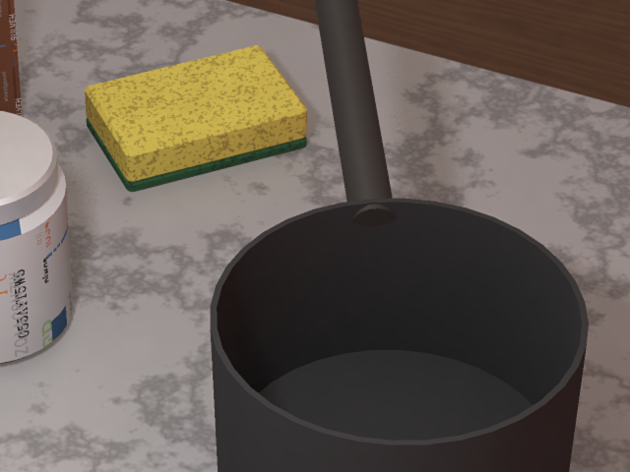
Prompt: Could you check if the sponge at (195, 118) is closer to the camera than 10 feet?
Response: Yes.

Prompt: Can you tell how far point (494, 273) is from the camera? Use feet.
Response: 4.2 feet.

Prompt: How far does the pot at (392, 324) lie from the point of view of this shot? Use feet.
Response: 4.3 feet.

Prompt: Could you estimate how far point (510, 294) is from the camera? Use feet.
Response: 4.2 feet.

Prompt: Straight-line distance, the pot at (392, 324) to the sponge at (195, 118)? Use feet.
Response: 0.6 feet.

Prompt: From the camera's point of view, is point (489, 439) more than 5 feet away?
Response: No.

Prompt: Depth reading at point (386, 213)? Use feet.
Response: 4.1 feet.

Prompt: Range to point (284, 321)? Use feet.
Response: 4.2 feet.

